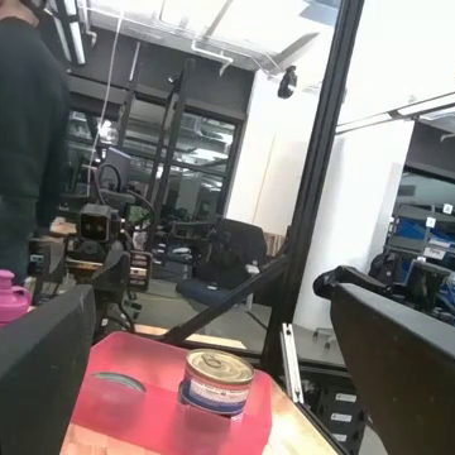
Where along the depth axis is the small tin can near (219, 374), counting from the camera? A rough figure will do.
48 cm.
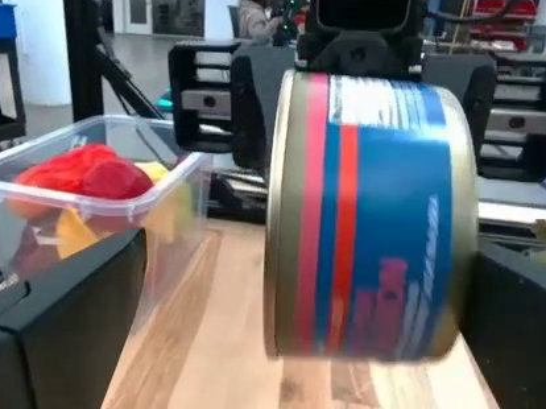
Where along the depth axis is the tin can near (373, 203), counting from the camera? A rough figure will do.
9 cm.
